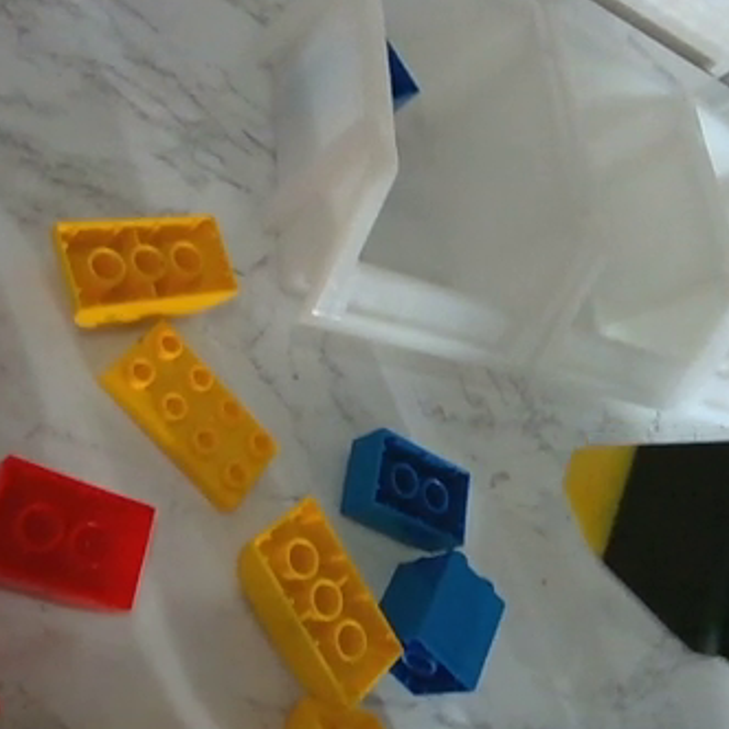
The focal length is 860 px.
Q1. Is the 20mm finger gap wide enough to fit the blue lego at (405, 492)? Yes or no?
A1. No

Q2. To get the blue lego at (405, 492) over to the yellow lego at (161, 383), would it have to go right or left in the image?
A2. left

